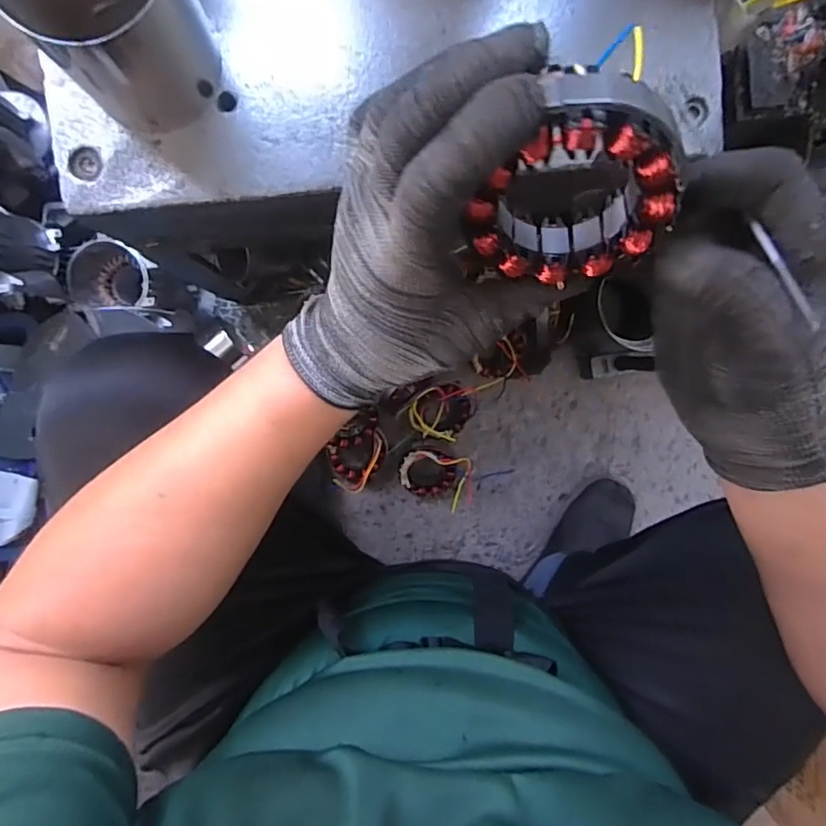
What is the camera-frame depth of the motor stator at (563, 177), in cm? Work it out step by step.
Edge pixels: (557, 65), (557, 287)
Real size across the line of sight ≈ 9.0 cm
Size in pixels = 287 - 65 = 222 px
Focal length ≈ 560 px
Depth = focal length · real size / size in pixels = 560 · 9.0 / 222 = 22.7 cm
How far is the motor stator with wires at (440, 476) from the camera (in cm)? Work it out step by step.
Edge pixels: (400, 463), (469, 492)
Real size across the line of sight ≈ 10.8 cm
Size in pixels = √((469 - 400)² + (492 - 463)²) = 75 px
Depth = focal length · real size / size in pixels = 560 · 10.8 / 75 = 80.6 cm
